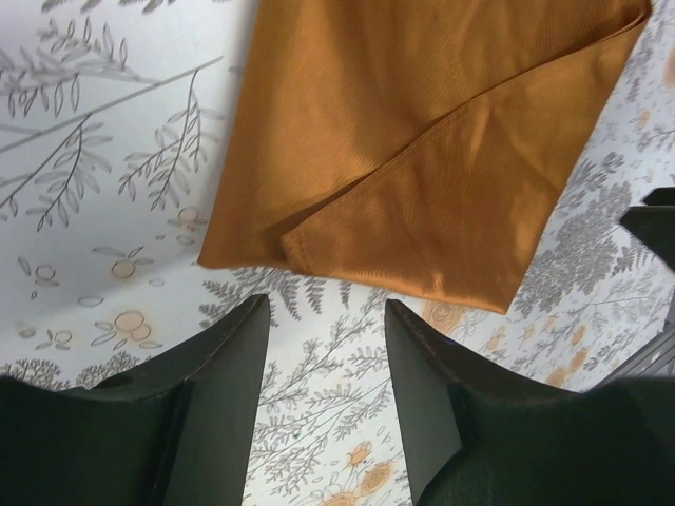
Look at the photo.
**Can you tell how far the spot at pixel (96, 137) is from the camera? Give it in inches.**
That's 5.7 in.

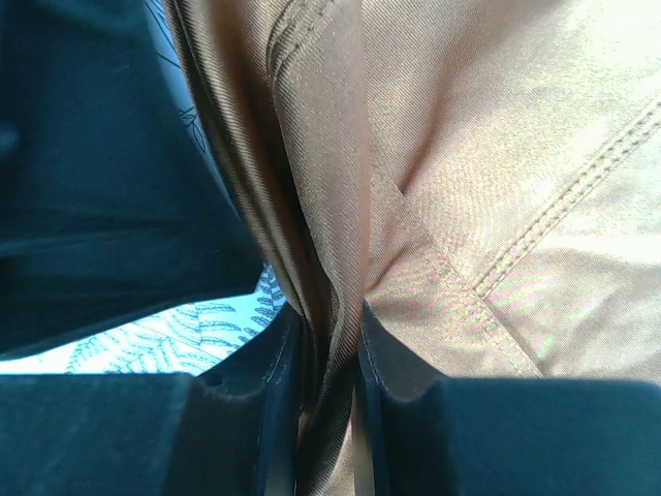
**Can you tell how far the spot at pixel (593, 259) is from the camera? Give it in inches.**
That's 6.1 in.

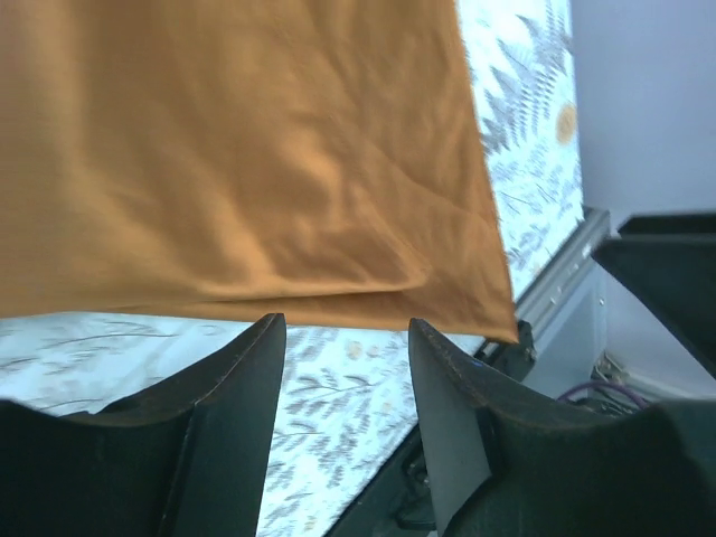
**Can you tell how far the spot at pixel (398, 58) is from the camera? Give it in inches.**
That's 10.2 in.

